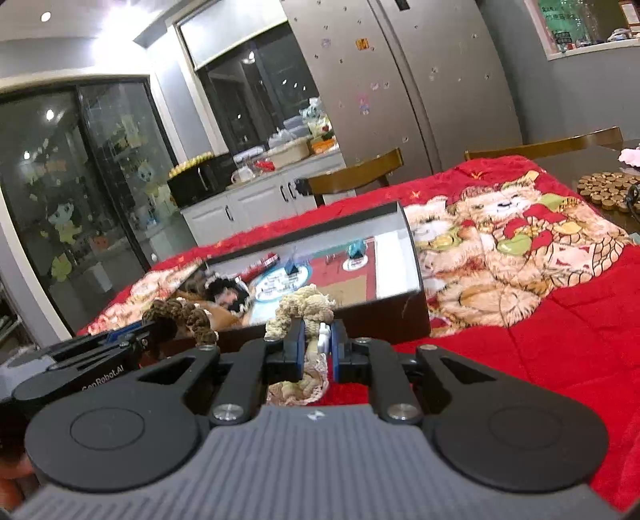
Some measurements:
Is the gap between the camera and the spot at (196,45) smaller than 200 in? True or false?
True
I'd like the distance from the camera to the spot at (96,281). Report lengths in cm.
Roughly 148.6 cm
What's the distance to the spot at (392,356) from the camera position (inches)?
Roughly 3.3 in
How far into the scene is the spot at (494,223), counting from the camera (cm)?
Roughly 30.0 cm
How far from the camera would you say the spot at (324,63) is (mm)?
Roughly 1201 mm
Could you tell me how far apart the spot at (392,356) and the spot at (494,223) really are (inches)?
Roughly 11.4 in
